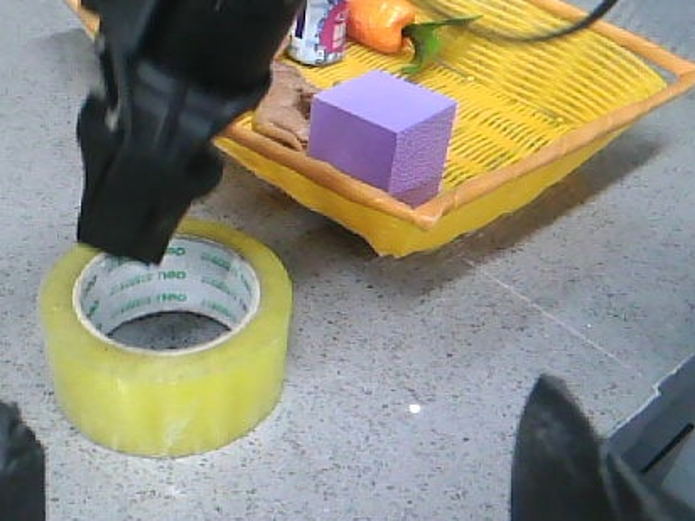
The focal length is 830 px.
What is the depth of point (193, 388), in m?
0.334
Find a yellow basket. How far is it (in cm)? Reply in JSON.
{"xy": [542, 105], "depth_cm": 60.4}
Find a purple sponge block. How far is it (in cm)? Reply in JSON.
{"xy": [382, 128], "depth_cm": 43.8}
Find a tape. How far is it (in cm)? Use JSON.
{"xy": [137, 400], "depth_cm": 33.4}
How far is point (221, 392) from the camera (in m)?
0.342
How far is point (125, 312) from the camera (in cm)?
41.7
